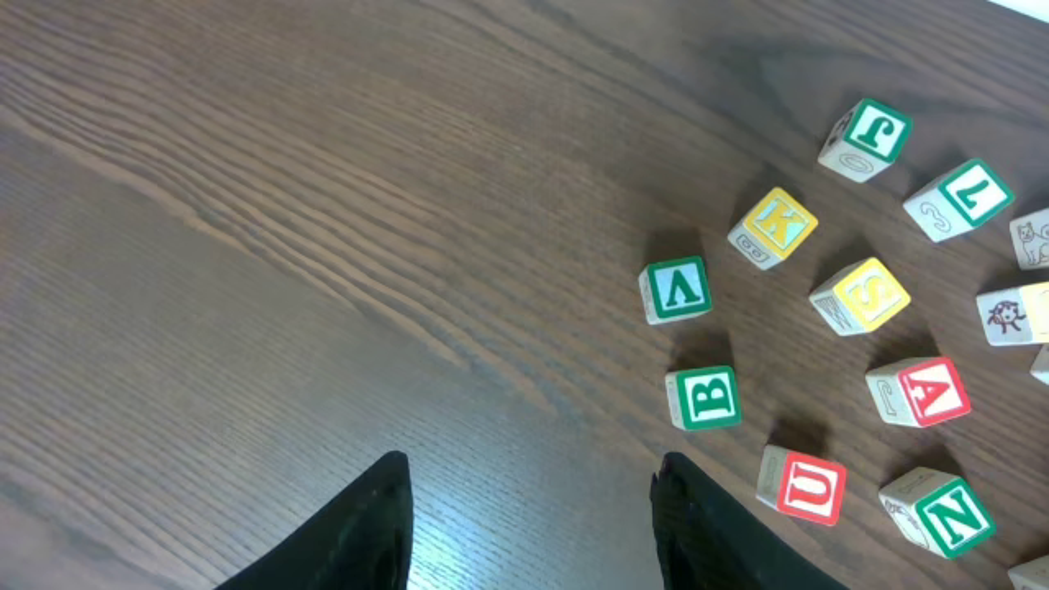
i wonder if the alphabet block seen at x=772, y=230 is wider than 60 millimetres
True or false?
false
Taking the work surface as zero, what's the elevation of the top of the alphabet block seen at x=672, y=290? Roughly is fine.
Its top is 31 millimetres up.
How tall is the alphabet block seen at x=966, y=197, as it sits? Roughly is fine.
I'd say 30 millimetres.
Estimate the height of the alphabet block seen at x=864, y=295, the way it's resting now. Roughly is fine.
Its top is 30 millimetres up.
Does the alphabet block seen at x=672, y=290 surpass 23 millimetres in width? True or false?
true
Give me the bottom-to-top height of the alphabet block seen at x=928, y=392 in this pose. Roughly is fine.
Its top is 31 millimetres up.
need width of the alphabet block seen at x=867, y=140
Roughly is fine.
That'd be about 36 millimetres.
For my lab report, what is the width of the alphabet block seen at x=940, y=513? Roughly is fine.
41 millimetres wide.
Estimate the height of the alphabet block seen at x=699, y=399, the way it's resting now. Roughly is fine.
It stands 30 millimetres high.
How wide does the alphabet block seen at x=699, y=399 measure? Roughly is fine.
About 34 millimetres, judging by the image.
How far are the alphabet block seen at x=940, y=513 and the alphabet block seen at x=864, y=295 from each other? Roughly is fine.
Best guess: 112 millimetres.
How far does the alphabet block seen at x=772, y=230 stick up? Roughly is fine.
It's 31 millimetres tall.
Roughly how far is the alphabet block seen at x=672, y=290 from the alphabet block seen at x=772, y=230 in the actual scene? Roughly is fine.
Estimated: 64 millimetres.
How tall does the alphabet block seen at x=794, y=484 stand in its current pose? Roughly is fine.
It stands 30 millimetres high.
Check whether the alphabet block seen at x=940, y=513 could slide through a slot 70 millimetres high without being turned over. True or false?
true
